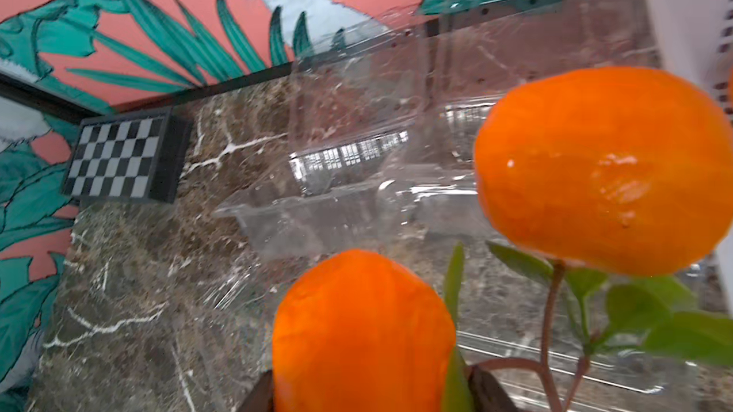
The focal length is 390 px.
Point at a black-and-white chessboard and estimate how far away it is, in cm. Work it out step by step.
Location: (130, 149)
Edge pixels: (124, 199), (128, 113)
Apparent size = √((128 - 124)² + (199 - 113)²) = 86 px
True size ≈ 13.2 cm
Distance from the camera = focal length × true size / apparent size = 390 × 13.2 / 86 = 59.9 cm
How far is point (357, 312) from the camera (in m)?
0.083
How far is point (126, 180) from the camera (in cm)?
55.4
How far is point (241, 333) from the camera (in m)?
0.430
